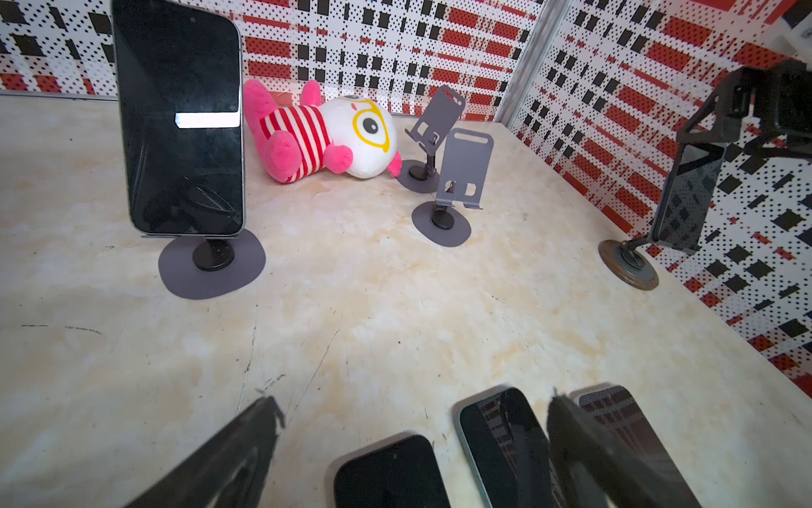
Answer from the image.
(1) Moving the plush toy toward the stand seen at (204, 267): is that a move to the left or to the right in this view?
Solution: left
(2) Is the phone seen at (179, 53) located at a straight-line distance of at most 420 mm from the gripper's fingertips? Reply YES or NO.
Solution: YES
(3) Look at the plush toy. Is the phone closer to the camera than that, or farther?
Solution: closer
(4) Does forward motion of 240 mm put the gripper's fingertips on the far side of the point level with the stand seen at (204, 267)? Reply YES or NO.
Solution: YES
